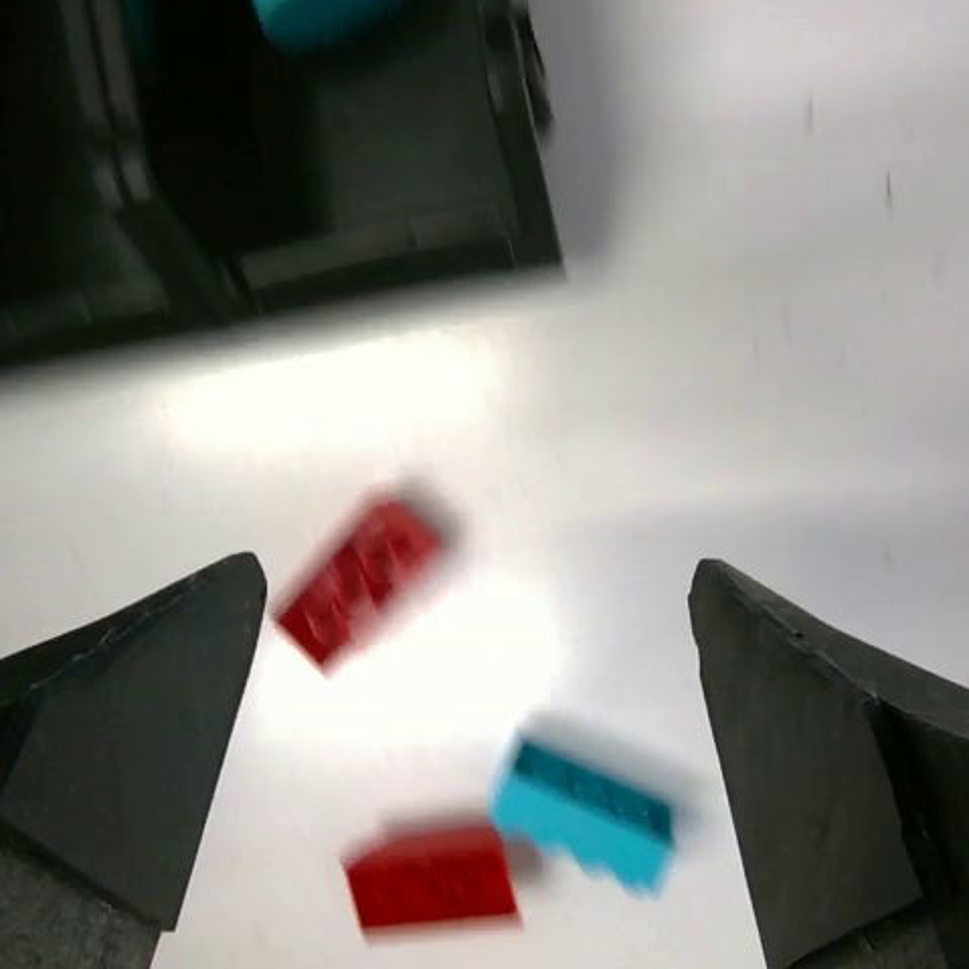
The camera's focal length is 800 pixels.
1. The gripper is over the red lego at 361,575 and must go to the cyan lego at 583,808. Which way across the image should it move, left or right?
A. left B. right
B
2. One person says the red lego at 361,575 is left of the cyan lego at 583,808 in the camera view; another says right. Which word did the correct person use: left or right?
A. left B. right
A
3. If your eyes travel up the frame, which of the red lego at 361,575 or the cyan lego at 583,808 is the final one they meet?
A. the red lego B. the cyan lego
A
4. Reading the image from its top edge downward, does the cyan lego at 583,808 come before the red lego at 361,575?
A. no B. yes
A
